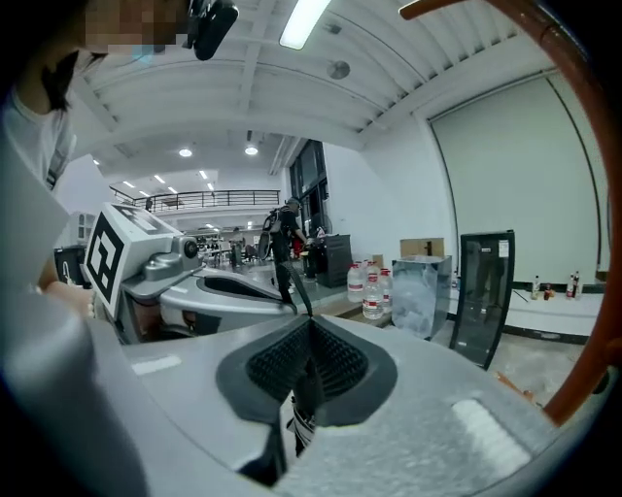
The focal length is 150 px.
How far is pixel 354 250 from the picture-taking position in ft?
9.165

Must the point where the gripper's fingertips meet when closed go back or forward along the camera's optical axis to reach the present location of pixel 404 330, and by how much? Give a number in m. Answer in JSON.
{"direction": "forward", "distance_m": 1.196}

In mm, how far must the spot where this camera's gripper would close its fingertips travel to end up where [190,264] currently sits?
121

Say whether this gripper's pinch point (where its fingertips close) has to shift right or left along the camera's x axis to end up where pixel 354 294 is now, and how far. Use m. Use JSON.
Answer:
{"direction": "right", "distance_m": 0.593}

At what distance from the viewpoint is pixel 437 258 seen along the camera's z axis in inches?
47.05

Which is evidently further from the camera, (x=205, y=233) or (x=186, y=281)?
(x=205, y=233)

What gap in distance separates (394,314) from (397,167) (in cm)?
191.9

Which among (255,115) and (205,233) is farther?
(205,233)

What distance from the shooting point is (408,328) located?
4.147ft

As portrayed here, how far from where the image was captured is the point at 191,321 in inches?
3.44

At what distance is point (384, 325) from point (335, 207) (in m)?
2.473

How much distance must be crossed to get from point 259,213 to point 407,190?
237.69 inches

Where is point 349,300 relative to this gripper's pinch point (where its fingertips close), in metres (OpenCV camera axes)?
(0.545, 0.732, 1.806)

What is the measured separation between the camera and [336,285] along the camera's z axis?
2297 mm

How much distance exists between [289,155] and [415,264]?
5.970m

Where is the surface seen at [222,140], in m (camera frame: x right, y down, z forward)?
(-3.154, -3.701, 4.176)

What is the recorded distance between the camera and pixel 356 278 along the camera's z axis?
1874 mm

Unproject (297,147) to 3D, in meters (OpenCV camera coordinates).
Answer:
(-0.466, -3.657, 5.000)

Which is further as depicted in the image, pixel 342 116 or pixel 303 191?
pixel 303 191

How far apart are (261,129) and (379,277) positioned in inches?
92.90

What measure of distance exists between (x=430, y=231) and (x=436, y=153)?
3.099 ft

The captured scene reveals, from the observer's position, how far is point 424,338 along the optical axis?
109.5 cm

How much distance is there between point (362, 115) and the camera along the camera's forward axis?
1.708 metres

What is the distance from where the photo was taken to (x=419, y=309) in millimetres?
1168

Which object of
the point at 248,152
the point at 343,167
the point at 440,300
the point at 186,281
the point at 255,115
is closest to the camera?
the point at 186,281

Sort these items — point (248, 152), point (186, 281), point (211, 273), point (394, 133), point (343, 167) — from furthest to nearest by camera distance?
point (248, 152)
point (343, 167)
point (394, 133)
point (211, 273)
point (186, 281)

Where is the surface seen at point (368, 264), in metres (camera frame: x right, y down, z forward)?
(0.832, 0.301, 1.999)
